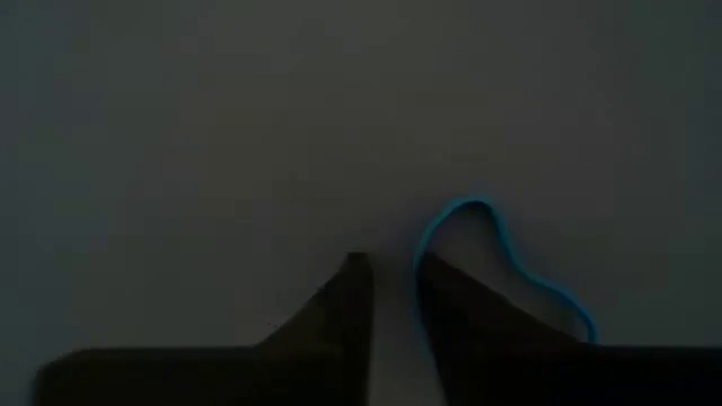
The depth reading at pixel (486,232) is 0.108 m.
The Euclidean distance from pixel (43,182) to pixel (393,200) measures 0.105 m.
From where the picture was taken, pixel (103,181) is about 0.108 m away.
